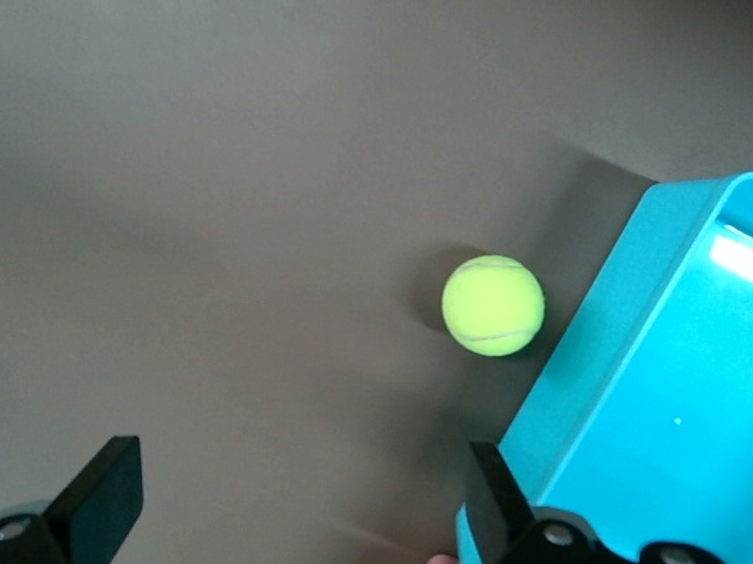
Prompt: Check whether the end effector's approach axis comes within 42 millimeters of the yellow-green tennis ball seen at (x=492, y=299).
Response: no

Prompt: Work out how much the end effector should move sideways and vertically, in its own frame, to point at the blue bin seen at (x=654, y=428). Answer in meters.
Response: right by 0.250 meters, down by 0.105 meters

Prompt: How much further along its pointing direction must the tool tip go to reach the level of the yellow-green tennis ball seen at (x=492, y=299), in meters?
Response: 0.180 meters

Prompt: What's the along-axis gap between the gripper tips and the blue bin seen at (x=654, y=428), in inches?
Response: 9.6 inches

